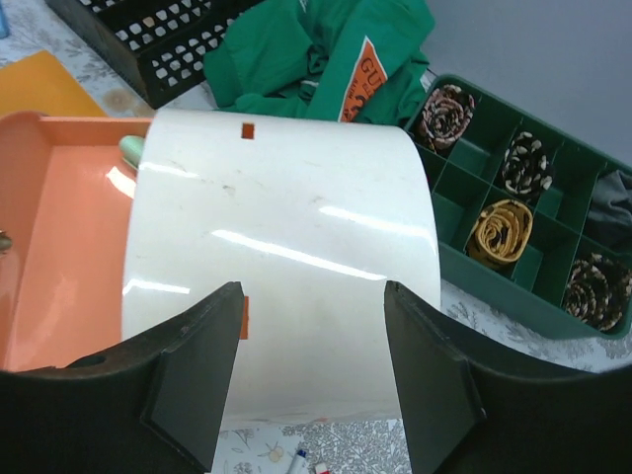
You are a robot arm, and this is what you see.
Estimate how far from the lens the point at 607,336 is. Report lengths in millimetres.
approx. 388 millimetres
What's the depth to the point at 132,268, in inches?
approx. 7.3 inches
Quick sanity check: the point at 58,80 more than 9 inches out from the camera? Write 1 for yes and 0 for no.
1
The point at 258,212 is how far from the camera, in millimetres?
approx. 203 millimetres
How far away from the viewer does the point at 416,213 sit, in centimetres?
approx. 21.8 centimetres
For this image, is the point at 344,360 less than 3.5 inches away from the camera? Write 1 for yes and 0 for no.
0
